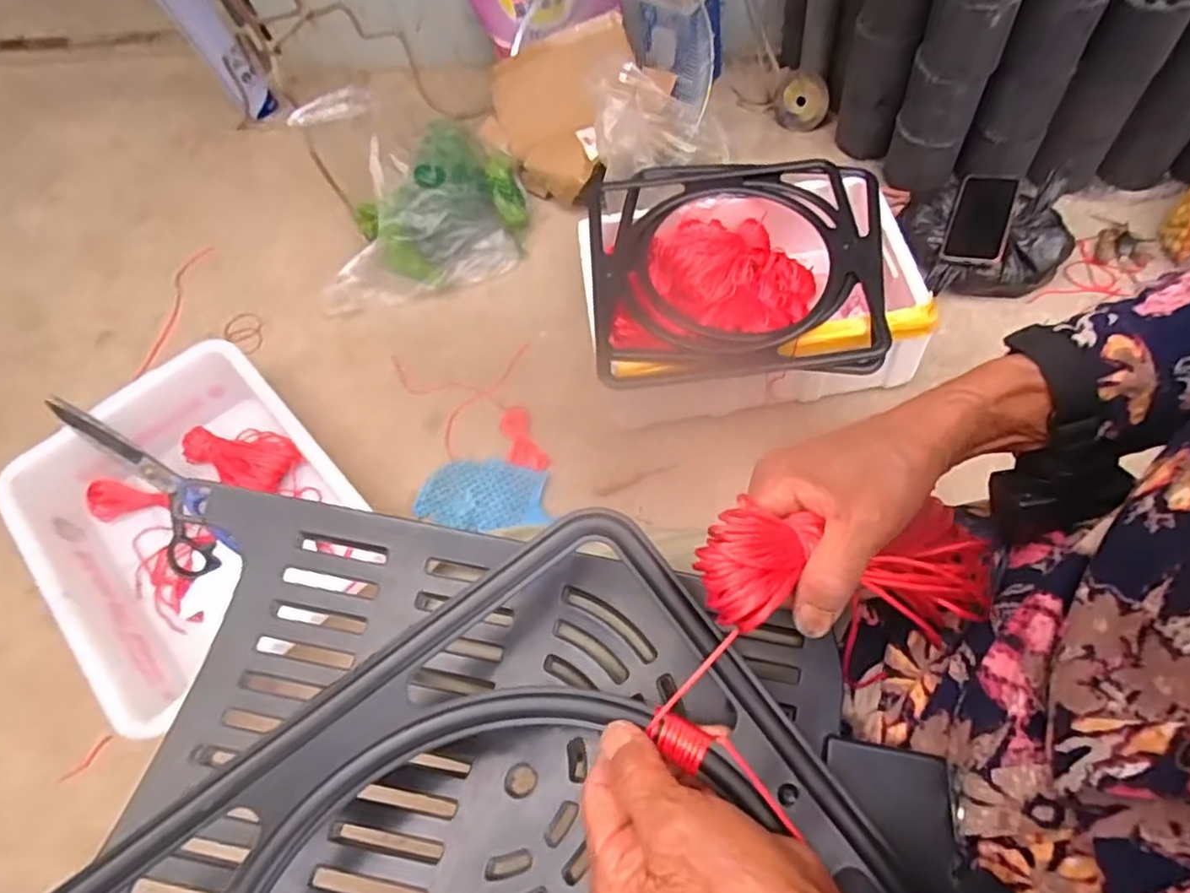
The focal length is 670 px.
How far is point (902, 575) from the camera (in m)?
0.31
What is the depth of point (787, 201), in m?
0.79
